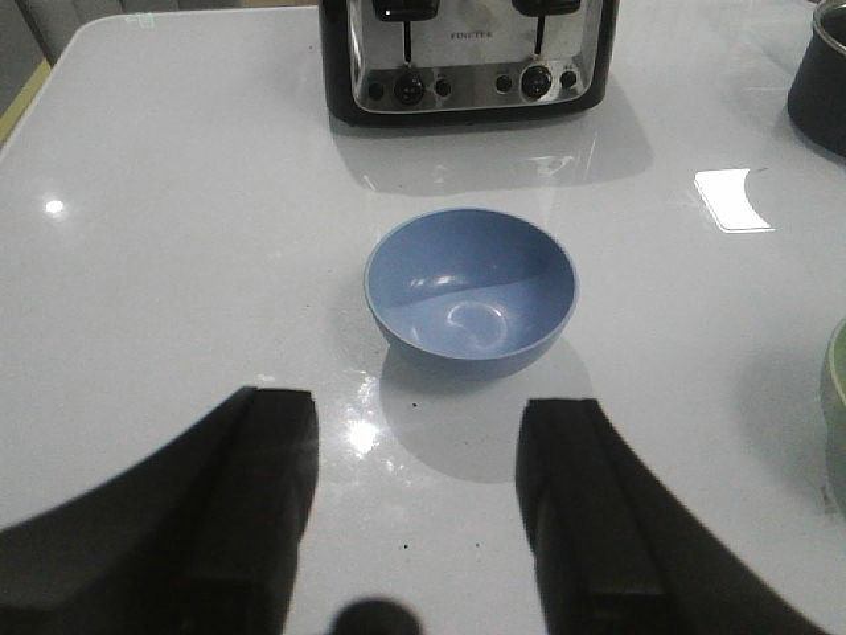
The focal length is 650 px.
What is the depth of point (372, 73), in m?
0.576
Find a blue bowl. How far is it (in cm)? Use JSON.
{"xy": [471, 290], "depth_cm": 46.3}
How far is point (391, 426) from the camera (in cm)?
39.8
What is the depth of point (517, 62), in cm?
57.8
